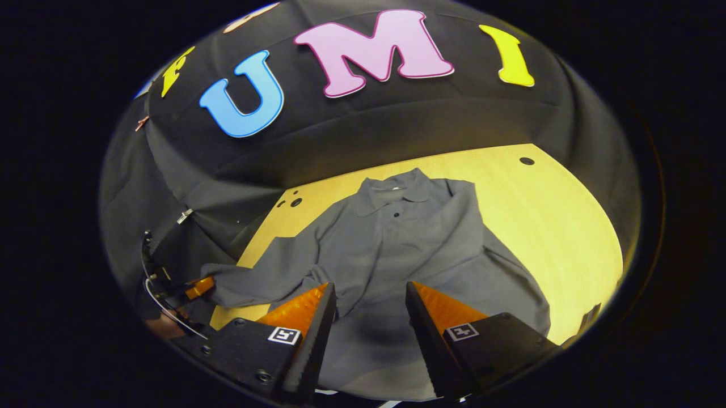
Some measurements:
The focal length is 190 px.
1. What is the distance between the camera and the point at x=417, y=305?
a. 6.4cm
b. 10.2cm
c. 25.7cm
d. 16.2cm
b.
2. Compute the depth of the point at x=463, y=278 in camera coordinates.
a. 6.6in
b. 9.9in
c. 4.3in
b.
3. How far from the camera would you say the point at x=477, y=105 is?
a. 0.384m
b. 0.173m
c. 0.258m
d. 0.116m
a.
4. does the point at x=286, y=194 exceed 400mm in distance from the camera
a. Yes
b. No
a.
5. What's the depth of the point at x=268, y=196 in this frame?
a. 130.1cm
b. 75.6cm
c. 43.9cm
b.
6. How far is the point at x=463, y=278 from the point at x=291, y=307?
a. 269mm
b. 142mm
a.
